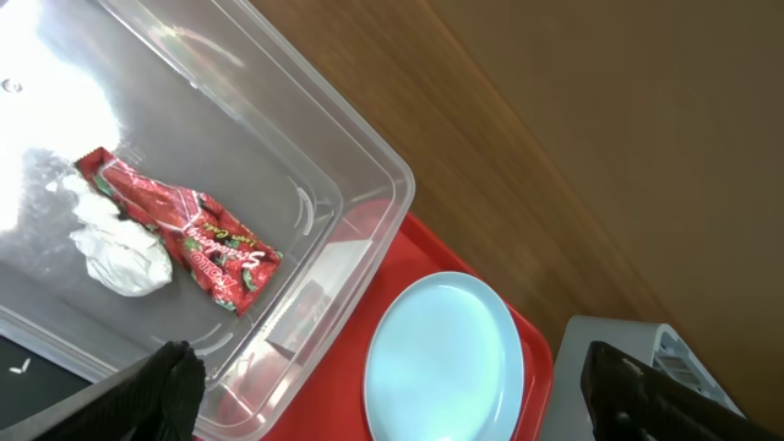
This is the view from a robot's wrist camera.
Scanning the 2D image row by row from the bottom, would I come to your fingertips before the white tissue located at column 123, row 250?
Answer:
Yes.
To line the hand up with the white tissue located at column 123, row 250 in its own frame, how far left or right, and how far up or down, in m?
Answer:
Aligning the claw with the white tissue located at column 123, row 250 in gripper coordinates takes 0.153 metres left and 0.041 metres down.
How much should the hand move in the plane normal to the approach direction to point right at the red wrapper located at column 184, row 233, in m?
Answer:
The in-plane displacement from the gripper axis to the red wrapper located at column 184, row 233 amounts to 0.137 metres left and 0.050 metres down.
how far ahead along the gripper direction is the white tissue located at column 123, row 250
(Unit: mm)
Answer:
In the gripper's forward direction, the gap from the tips to the white tissue located at column 123, row 250 measures 124 millimetres.
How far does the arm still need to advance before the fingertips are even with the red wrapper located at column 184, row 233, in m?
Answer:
Along where the gripper points, the separation between its tips and the red wrapper located at column 184, row 233 is 0.160 metres.
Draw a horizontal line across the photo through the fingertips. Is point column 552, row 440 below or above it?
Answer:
In the photo, point column 552, row 440 is below the fingertips.
